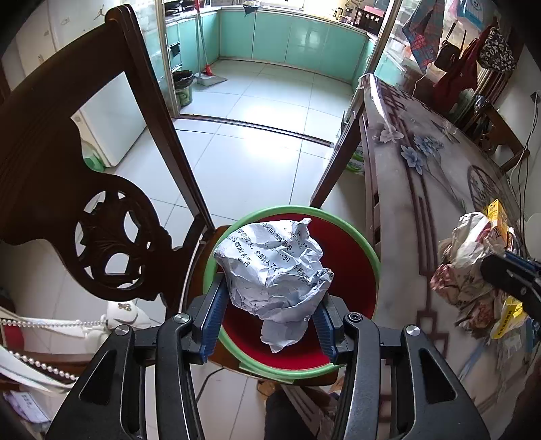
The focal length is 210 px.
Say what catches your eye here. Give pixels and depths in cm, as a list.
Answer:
- crumpled white printed paper ball [274,267]: 9.3 cm

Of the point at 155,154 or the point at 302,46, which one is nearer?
the point at 155,154

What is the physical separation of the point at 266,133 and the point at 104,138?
3.566 feet

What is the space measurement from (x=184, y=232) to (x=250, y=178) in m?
0.464

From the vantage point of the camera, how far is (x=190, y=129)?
4.263 ft

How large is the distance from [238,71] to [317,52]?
0.929m

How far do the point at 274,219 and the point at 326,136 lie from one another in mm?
1321

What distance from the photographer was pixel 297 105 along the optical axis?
154.7cm

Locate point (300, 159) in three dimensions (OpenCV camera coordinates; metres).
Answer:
(0.210, -0.393, 1.249)

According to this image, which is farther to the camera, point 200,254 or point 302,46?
point 302,46

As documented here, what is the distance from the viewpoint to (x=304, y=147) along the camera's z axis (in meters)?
1.301

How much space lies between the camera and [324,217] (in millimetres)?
301

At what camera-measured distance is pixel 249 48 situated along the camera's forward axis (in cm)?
181.3

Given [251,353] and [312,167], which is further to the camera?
[312,167]

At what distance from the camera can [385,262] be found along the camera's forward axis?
0.223 metres

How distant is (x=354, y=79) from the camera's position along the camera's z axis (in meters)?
1.825

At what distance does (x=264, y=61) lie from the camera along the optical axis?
195.8 centimetres

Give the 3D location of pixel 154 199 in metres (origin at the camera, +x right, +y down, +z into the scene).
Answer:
(-0.630, -0.130, 1.036)
